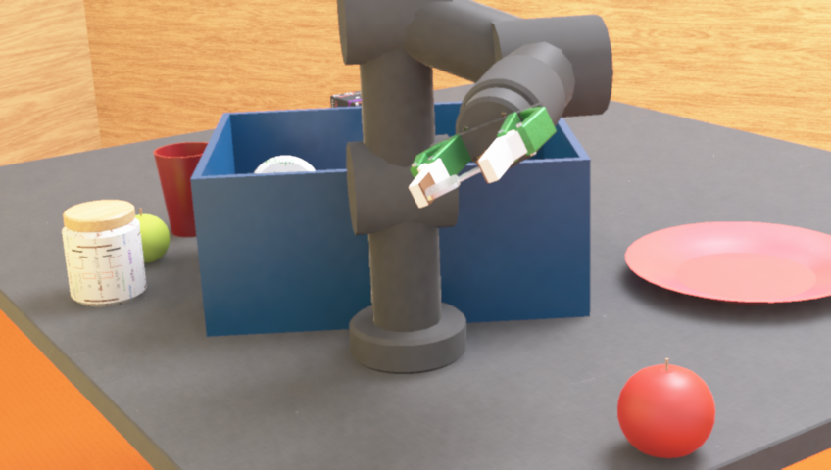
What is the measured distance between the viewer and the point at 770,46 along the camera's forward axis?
138.76 inches

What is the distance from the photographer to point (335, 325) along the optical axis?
1300mm

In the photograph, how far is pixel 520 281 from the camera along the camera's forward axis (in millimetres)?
1293

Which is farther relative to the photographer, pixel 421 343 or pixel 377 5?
pixel 421 343

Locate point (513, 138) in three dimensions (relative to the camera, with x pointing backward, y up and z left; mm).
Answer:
(-896, 69, -70)

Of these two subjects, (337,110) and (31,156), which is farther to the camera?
(31,156)

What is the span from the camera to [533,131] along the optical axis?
0.900 m

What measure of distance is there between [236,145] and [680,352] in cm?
61.7

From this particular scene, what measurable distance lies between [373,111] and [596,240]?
0.495 meters

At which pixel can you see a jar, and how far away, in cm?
[103, 253], 136.9 cm

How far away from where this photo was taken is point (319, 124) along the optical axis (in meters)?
1.530

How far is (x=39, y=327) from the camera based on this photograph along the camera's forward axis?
4.404 ft

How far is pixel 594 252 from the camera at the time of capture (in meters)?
1.500

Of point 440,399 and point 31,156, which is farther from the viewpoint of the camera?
point 31,156

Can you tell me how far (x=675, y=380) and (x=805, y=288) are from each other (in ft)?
1.377

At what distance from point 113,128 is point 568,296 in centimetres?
379.2

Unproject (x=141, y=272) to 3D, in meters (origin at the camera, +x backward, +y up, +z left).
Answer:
(-1.412, -0.043, 0.309)

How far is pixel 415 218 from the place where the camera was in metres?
1.162
